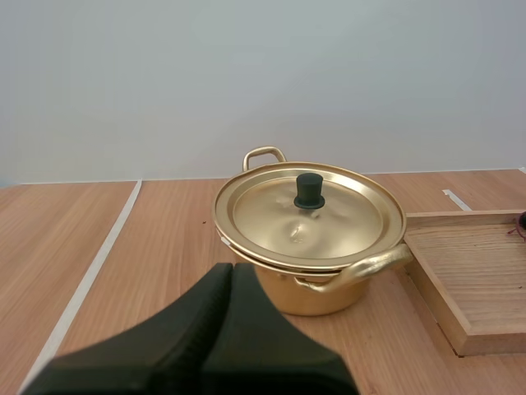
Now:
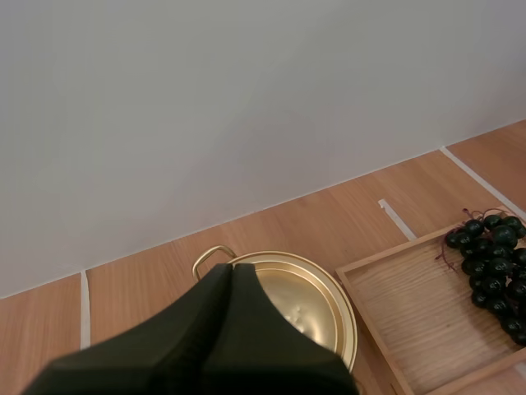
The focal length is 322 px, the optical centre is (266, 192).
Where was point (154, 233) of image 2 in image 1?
[213, 162]
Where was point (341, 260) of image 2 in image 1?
hidden
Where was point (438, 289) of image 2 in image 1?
[509, 257]
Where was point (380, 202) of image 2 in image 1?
[444, 190]
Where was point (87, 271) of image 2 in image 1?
[143, 181]
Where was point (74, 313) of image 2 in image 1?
[120, 202]
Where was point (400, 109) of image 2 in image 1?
[477, 101]
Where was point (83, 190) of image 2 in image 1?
[173, 86]
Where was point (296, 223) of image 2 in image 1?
hidden
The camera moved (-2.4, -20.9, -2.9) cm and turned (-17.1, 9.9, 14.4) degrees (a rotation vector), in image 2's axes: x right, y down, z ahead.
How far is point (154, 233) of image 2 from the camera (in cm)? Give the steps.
Match in image 1: (213, 162)
Lens distortion: small
With the camera's turn undone = (213, 162) rotated by (17.1, -9.9, -14.4) degrees = (128, 80)
Parallax in y = 80 - 233 = -153 px
Pixels from centre = 80 - 192 = -112 px
Depth = (focal length * move down - pixels from centre * move ahead) / parallax = (322 * (-20.9) - (-112) * (-2.9)) / (-153) = (-6729.8 - 324.8) / (-153) = -7054.6 / (-153) = 46.1 cm
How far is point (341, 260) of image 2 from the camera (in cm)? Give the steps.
Match in image 1: hidden, so can't triangulate
Depth by eye ≈ 43.6 cm
